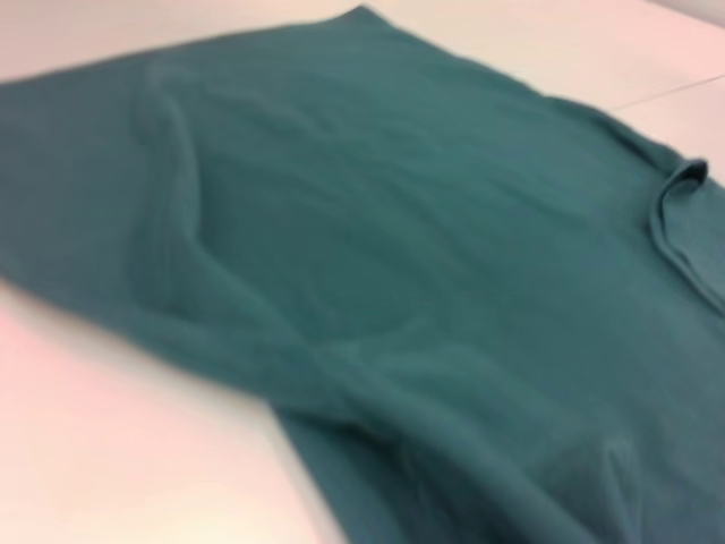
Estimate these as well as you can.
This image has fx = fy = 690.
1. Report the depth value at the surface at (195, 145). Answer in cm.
51.0 cm.
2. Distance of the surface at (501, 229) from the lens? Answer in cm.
44.9 cm.
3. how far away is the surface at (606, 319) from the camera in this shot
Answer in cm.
38.4 cm.
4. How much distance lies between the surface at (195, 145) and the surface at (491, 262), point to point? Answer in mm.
236 mm.
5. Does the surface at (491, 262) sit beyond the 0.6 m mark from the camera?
No.
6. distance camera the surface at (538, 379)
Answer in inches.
13.5 in.
